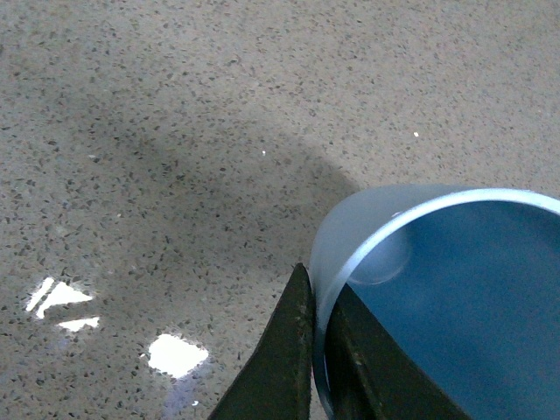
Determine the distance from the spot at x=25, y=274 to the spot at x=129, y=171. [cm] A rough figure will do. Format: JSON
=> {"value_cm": 6}
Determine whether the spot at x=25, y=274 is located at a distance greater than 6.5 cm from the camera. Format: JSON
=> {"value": true}
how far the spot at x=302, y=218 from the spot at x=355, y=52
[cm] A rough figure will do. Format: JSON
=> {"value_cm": 11}
